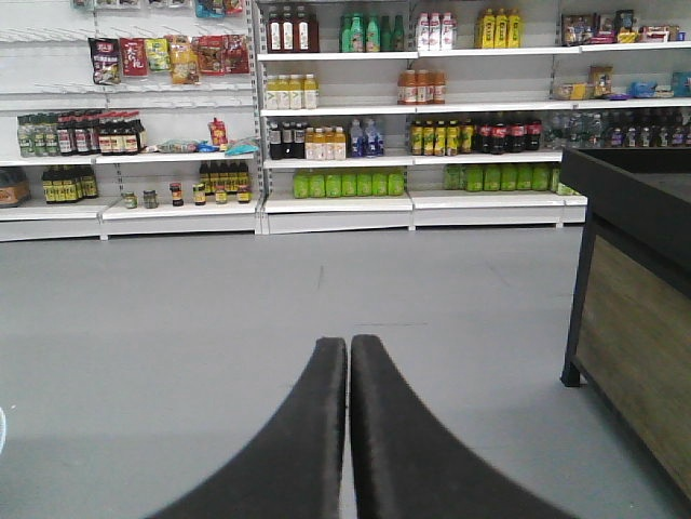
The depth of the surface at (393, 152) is 2.7 meters.
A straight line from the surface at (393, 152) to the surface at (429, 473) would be 2.7 meters long.
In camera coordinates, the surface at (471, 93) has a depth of 2.5 meters.
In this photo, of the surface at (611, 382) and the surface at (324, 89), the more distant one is the surface at (324, 89).
